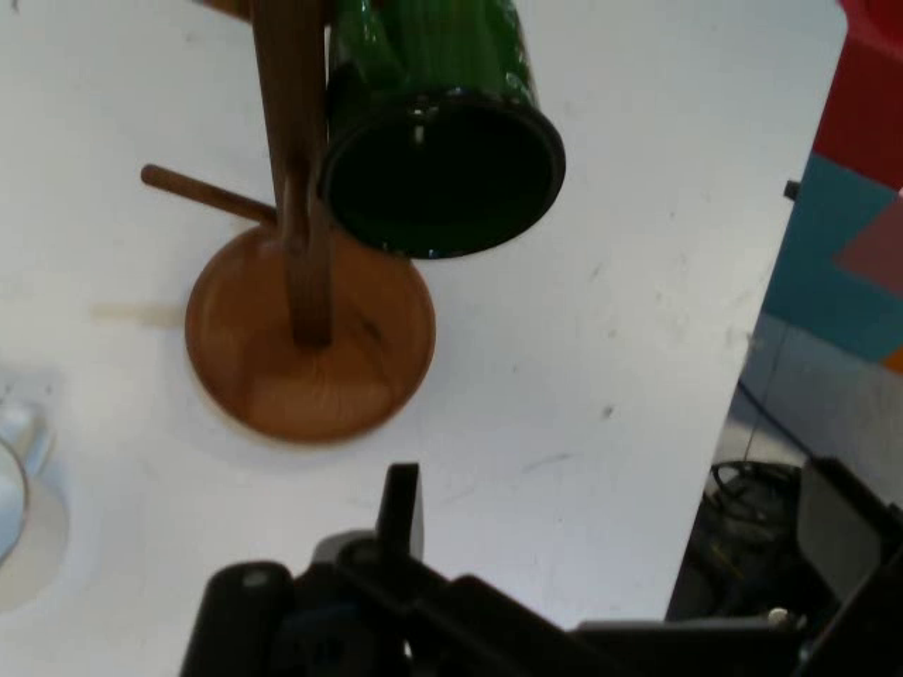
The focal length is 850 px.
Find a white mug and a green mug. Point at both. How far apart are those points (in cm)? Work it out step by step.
White mug: pixel (33, 514), depth: about 41.6 cm
Green mug: pixel (443, 162), depth: about 34.7 cm
Offset in the image plane: about 25.3 cm
Depth offset = 41.6 - 34.7 = 6.9 cm
Straight-line distance = sqrt(offset in the image plane^2 + depth offset^2) = sqrt(25.3^2 + 6.9^2) = 26.2 cm
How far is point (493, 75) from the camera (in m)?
0.289
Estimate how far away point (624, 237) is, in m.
0.580
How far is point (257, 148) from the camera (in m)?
0.582
